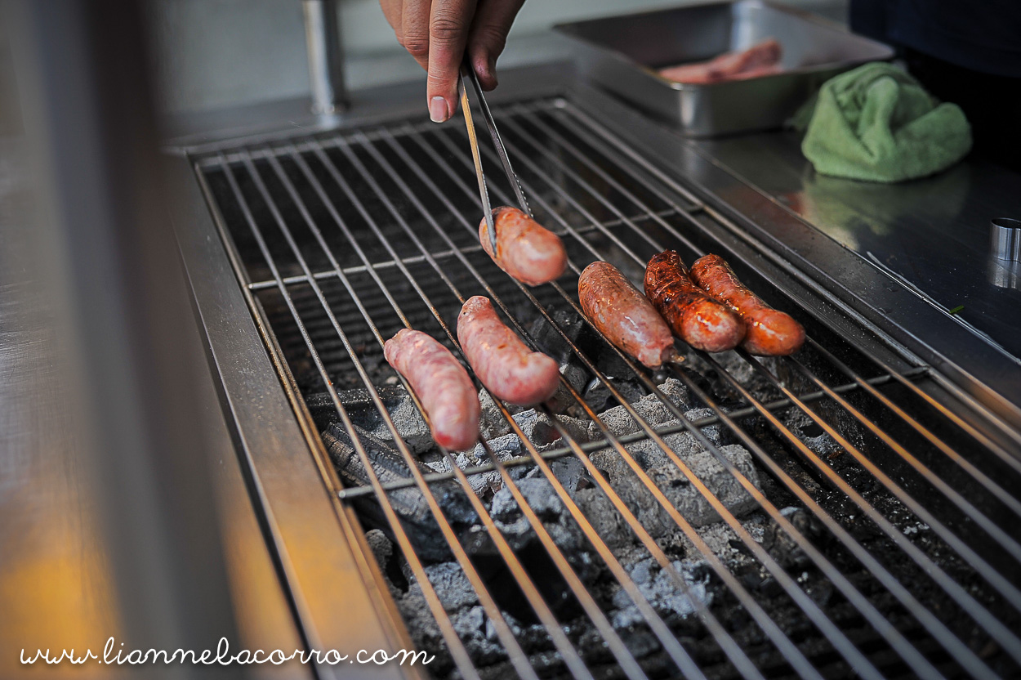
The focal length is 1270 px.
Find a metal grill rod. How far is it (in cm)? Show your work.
Pixel: (623, 440)
Opposite edges: (341, 498), (925, 371)
Size in pixels = √((925 − 341)² + (498 − 371)²) = 598 px
Real size ≈ 41.3 cm
Distance from the camera = focal length × real size ÷ size in pixels = 1270 × 41.3 ÷ 598 = 87.7 cm
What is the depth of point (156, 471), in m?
0.403
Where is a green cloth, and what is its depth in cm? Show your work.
Pixel: (881, 127)
Opposite edges: (793, 119), (969, 136)
Size in pixels = √((969 − 793)² + (136 − 119)²) = 177 px
Real size ≈ 16.4 cm
Distance from the camera = focal length × real size ÷ size in pixels = 1270 × 16.4 ÷ 177 = 117.7 cm
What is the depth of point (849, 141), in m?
1.168
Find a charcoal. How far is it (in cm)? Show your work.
Pixel: (678, 481)
Opposite edges: (592, 461), (758, 485)
Size in pixels = √((758 − 592)² + (485 − 461)²) = 168 px
Real size ≈ 12.0 cm
Distance from the camera = focal length × real size ÷ size in pixels = 1270 × 12.0 ÷ 168 = 90.7 cm
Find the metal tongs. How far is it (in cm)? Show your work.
Pixel: (477, 155)
Opposite edges: (465, 57), (495, 251)
Size in pixels = √((495 − 465)² + (251 − 57)²) = 196 px
Real size ≈ 14.5 cm
Distance from the camera = focal length × real size ÷ size in pixels = 1270 × 14.5 ÷ 196 = 94.0 cm
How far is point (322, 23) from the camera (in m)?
1.363
